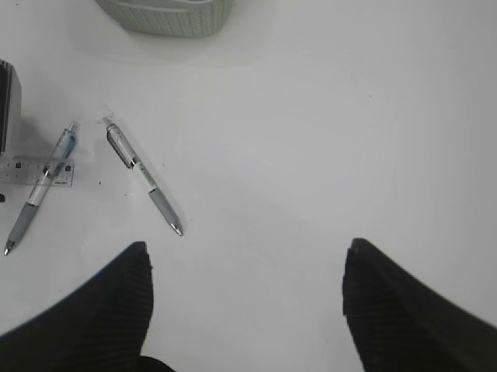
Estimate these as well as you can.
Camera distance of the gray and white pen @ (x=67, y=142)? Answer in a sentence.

Along the camera's viewing axis, the gray and white pen @ (x=67, y=142) is 0.406 m out.

